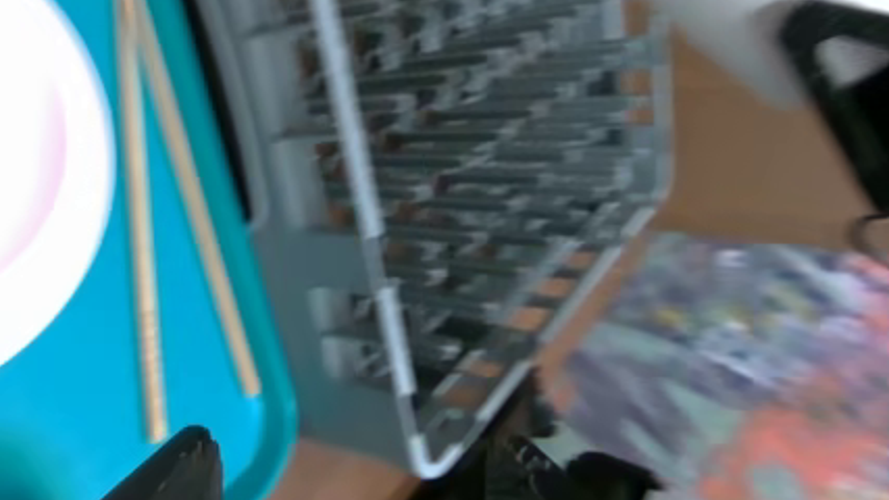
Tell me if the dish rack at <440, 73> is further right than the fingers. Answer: yes
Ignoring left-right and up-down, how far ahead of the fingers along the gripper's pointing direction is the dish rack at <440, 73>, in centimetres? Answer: 42.3 cm or so.
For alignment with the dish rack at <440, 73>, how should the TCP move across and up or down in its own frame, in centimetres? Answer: The gripper should go 6.1 cm right and 5.0 cm down.
